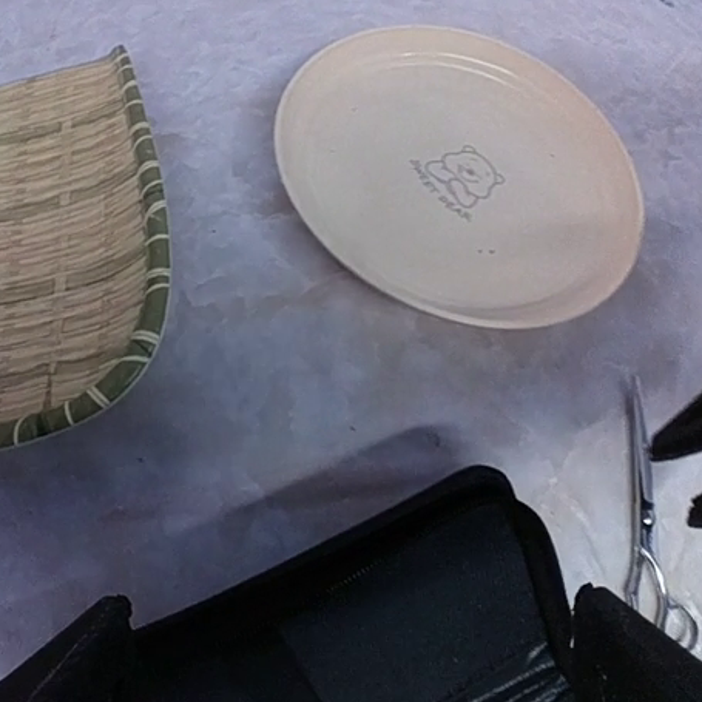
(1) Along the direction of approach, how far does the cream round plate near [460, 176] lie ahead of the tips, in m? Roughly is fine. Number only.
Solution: 0.23
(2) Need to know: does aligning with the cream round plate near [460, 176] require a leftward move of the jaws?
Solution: no
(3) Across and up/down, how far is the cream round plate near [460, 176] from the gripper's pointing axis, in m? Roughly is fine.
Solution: 0.06 to the right / 0.05 up
